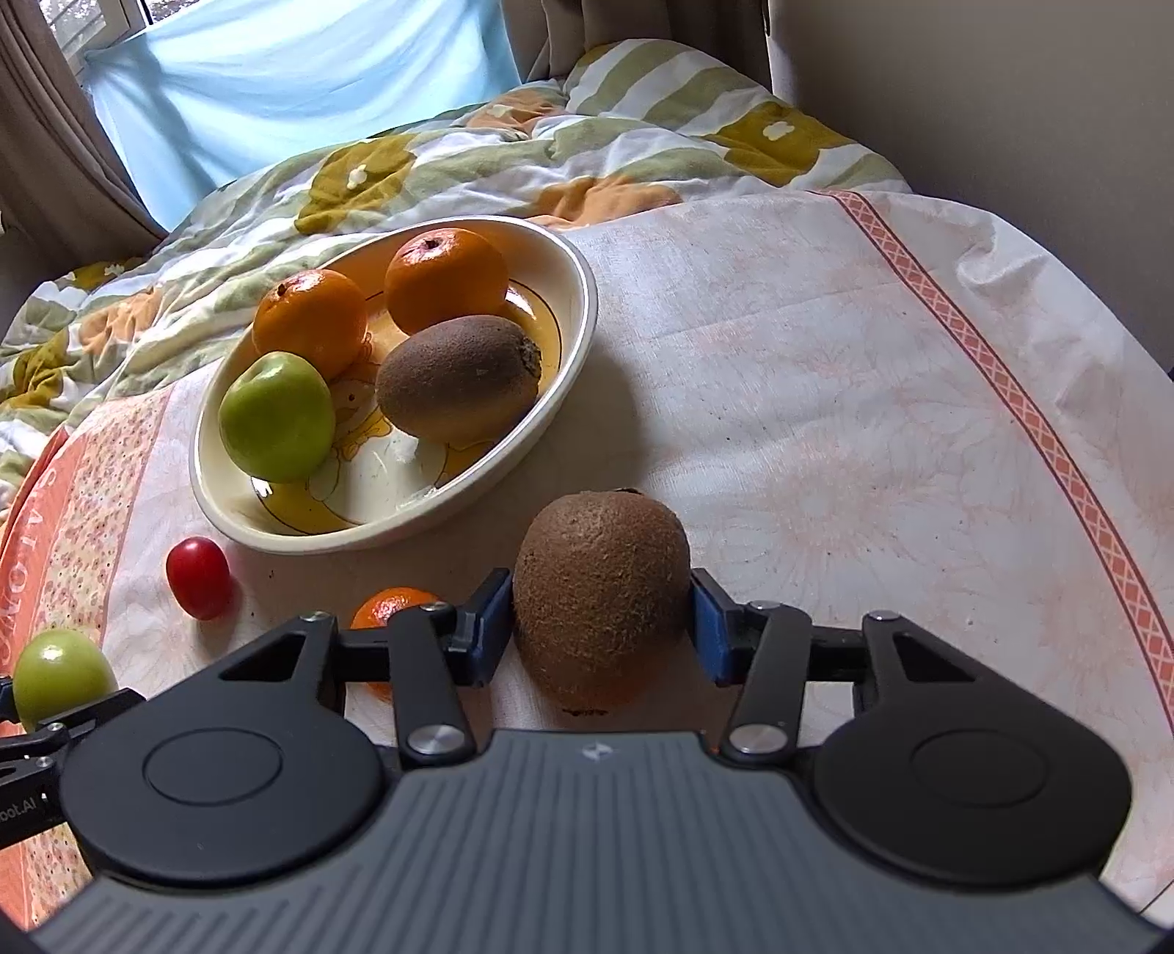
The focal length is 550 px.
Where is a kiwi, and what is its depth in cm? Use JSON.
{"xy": [601, 574], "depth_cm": 11.6}
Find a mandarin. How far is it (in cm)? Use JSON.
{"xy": [446, 273], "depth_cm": 22.4}
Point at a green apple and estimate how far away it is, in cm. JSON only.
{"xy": [275, 412], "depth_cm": 18.4}
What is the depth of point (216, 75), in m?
0.942
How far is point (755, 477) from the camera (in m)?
0.191
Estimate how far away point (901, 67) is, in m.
0.670
